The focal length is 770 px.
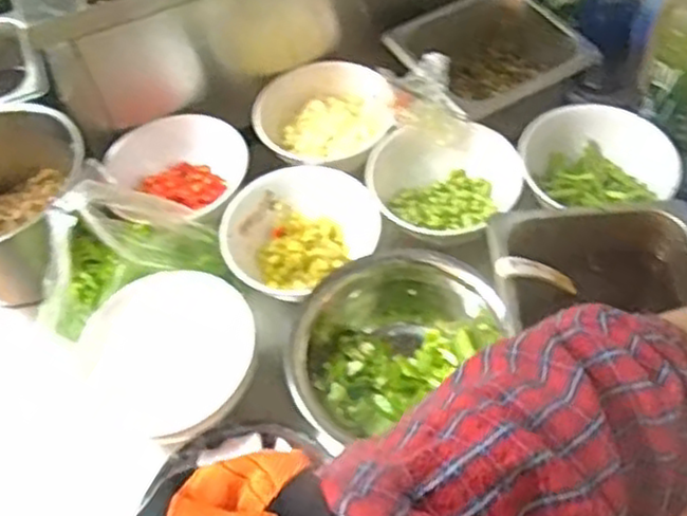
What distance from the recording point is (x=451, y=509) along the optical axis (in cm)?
23.6

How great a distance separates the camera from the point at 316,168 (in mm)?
772

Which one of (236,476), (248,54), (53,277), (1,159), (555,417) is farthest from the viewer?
(248,54)

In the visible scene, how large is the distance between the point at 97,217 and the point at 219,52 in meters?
0.42

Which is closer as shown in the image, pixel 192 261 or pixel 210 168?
pixel 192 261

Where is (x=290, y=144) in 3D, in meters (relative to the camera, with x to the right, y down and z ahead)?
(-0.058, -0.124, 0.828)

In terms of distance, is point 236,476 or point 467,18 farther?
point 467,18

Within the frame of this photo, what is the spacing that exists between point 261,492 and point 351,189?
57.9cm

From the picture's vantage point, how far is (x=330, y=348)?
0.69 metres

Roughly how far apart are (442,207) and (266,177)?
179 mm

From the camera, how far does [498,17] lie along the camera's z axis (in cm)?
85.8

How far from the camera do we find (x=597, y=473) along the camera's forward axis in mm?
265

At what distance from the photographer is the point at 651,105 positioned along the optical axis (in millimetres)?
750

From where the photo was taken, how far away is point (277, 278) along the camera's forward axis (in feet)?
2.42

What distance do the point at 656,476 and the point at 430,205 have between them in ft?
1.67

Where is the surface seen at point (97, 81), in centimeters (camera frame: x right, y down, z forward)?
(-24.4, -17.5, 75.6)

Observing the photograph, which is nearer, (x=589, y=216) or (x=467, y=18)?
(x=589, y=216)

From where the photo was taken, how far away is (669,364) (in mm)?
298

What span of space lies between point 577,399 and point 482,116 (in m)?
0.51

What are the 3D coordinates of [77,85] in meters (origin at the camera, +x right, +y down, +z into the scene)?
(-0.259, -0.169, 0.743)

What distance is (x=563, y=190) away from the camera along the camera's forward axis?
74.2 cm

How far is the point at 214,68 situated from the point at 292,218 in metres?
0.31

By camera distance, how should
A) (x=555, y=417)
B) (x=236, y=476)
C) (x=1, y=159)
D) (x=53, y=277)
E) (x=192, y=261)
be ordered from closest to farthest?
(x=236, y=476) < (x=555, y=417) < (x=53, y=277) < (x=192, y=261) < (x=1, y=159)
